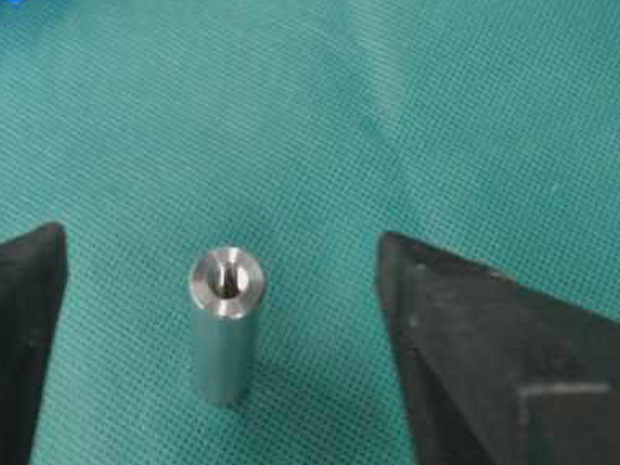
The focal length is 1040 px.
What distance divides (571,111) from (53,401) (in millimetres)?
127

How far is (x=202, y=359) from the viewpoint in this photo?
178 mm

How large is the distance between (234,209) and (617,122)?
87mm

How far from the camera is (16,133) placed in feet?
0.721

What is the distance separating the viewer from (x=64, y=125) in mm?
222

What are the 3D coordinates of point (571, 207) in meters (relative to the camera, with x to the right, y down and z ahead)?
(0.054, -0.005, 0.223)

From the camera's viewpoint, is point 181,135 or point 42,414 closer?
point 42,414

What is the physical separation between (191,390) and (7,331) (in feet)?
0.261

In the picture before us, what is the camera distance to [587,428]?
9.4cm

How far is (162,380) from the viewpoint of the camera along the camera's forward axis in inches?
7.82

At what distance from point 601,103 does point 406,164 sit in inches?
1.86

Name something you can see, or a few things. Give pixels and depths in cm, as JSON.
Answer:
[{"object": "shaft", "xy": [226, 324], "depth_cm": 16.1}]

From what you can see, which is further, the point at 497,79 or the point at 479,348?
the point at 497,79

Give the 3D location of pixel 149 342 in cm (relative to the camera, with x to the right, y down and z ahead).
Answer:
(-3.1, 2.1, 20.2)

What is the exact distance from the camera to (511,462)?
0.365 feet

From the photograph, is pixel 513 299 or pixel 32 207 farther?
pixel 32 207

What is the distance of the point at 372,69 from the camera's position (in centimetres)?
23.4

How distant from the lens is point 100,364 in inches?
7.83
